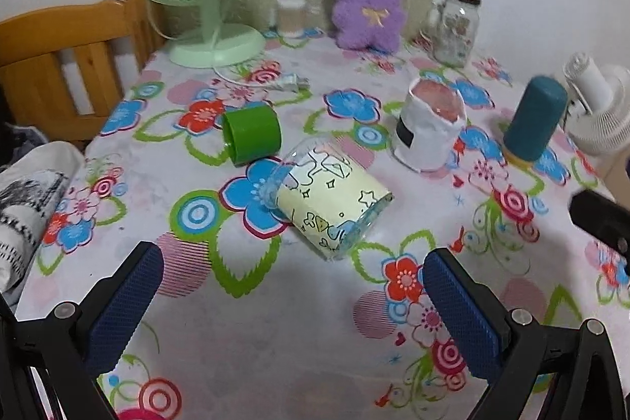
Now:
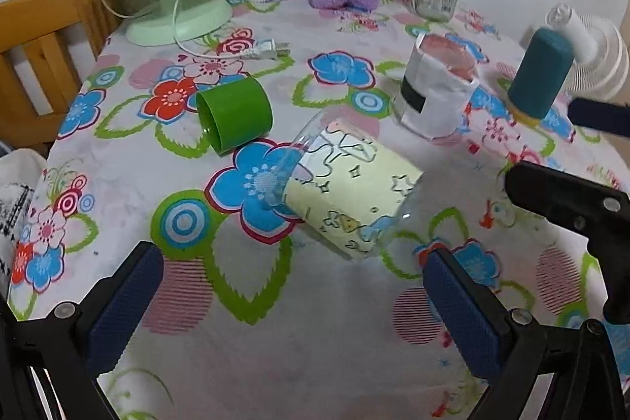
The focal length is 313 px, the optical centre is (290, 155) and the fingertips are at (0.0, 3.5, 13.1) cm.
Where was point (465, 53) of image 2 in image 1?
[457, 96]
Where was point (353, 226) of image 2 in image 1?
[323, 226]
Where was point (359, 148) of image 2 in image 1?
[338, 166]
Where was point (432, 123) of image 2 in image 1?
[419, 157]
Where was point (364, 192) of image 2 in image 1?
[336, 200]
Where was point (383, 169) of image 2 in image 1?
[353, 185]
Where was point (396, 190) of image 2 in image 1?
[362, 201]
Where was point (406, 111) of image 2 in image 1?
[398, 146]
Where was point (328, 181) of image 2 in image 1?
[309, 188]
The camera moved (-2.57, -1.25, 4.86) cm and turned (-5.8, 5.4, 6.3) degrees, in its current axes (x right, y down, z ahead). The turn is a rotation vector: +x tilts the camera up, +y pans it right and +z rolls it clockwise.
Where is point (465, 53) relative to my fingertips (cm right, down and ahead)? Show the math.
Match in image 1: (457, 96)
Lens distortion: too large to triangulate
Depth by eye ~ 23.5 cm
Right of the camera ~ 15.5 cm
Down from the camera ~ -9.1 cm
Offset = (right, down, depth) - fingertips = (15.5, -9.1, 23.5) - (0.0, 3.5, 13.1) = (15.5, -12.6, 10.4) cm
Between the fingers? no
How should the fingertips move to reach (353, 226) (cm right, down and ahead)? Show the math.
Match in image 1: (323, 226)
Lens distortion: small
With the camera's turn undone = (323, 226) rotated by (5.8, -5.4, -6.3) degrees = (299, 191)
Disparity in x = 299 - 353 = -54 px
Pixels from centre = 299 - 290 = 9 px
Depth = (focal length * move right - pixels from centre * move ahead) / disparity = (313 * (-2.57) - 9 * 4.86) / (-54) = (-804.41 - 43.74) / (-54) = -848.15 / (-54) = 15.7 cm
Right of the camera = (x - centre x) * depth / focal length = (353 - 290) * 15.7 / 313 = 3.2 cm
Down from the camera = (y - centre y) * depth / focal length = (226 - 155) * 15.7 / 313 = 3.6 cm
Offset = (right, down, depth) - fingertips = (3.2, 3.6, 15.7) - (0.0, 3.5, 13.1) = (3.2, 0.1, 2.6) cm
Between the fingers? no
